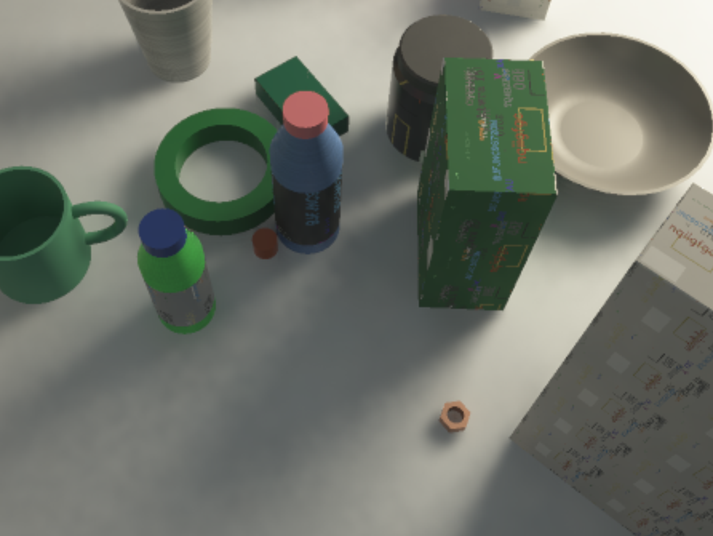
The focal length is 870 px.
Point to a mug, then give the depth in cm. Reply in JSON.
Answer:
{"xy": [23, 224], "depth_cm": 69.4}

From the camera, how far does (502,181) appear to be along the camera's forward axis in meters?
0.528

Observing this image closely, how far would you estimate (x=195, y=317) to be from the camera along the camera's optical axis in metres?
0.642

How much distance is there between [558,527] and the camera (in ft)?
2.014

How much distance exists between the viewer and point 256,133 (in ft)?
2.356

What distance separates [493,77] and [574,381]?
0.654 ft

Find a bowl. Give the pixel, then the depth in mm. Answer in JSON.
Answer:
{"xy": [624, 114], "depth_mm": 765}

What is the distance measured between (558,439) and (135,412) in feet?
0.977

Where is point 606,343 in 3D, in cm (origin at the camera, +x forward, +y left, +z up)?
(45.0, -12.6, -3.7)

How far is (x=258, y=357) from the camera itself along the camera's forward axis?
2.157 feet

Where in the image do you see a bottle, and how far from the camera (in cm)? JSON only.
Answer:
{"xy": [175, 272], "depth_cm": 57.8}

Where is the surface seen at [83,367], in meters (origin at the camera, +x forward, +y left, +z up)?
(0.648, 0.205, -0.075)

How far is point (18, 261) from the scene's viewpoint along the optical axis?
60.4 cm

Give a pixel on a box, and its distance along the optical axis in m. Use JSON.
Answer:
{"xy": [483, 181], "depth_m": 0.528}

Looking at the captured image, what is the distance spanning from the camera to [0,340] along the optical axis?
2.147 feet

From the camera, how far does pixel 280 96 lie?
736 mm

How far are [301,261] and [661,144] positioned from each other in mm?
323
